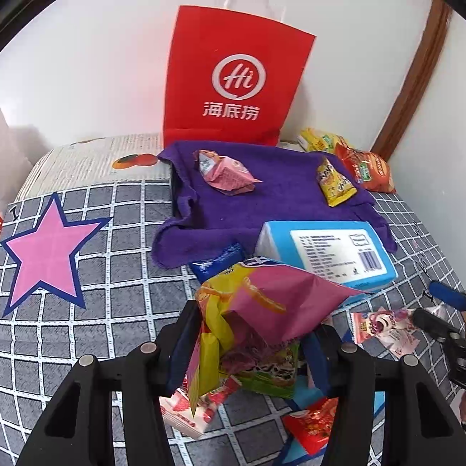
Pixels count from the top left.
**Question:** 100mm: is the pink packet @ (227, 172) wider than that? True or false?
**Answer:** False.

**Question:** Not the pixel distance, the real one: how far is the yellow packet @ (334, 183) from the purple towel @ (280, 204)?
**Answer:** Around 114mm.

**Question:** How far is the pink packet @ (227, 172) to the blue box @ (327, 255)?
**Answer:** Around 162mm.

